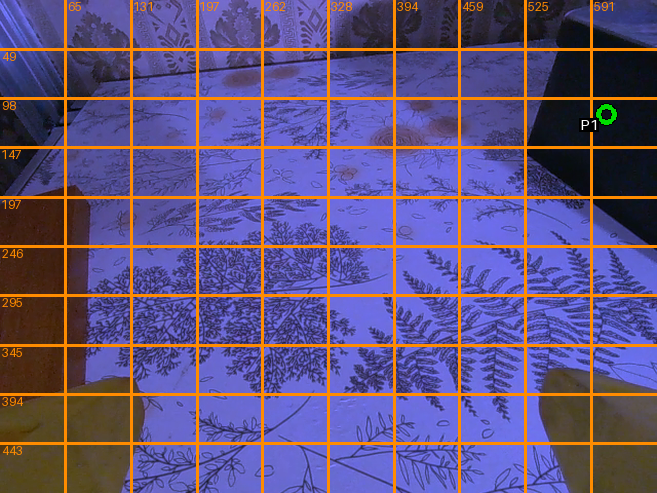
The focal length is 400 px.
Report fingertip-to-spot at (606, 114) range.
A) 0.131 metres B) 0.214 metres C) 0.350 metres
B) 0.214 metres
